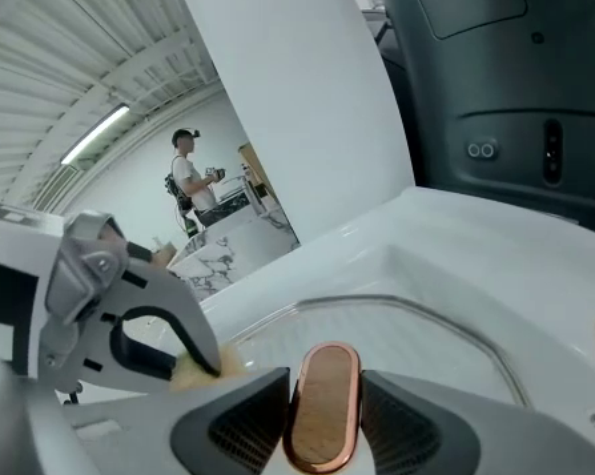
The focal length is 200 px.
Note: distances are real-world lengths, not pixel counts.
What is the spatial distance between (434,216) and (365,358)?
20.3 centimetres

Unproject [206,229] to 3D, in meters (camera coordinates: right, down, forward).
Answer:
(-0.458, -0.048, 1.007)

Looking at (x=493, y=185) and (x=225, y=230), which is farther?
(x=225, y=230)

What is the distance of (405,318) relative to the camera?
7.46 inches

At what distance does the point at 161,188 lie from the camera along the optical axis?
2.98 meters

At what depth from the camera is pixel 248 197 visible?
85.4 centimetres

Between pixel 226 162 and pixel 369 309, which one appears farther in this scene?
pixel 226 162

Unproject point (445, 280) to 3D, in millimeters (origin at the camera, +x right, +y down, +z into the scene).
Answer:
(150, 39, 168)

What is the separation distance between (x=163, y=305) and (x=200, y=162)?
137.60 inches

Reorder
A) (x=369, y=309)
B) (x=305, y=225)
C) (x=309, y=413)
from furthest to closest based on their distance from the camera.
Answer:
(x=305, y=225)
(x=369, y=309)
(x=309, y=413)

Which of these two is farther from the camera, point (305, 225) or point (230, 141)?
point (230, 141)

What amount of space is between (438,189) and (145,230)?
12.688 ft

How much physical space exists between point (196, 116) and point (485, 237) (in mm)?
3766

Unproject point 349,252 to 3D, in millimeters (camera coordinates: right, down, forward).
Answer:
(72, 19, 273)

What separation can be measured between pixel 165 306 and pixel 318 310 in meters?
0.18

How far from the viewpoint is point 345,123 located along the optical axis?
299 mm

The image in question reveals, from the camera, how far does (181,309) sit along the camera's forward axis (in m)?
0.13

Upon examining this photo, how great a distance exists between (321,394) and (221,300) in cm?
23.5

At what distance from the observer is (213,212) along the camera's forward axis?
1.38 m

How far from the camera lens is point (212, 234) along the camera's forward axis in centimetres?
94.6

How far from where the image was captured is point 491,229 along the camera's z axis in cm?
15.9

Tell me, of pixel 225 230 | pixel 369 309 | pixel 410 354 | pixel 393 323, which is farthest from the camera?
pixel 225 230

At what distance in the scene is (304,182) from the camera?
1.044 feet
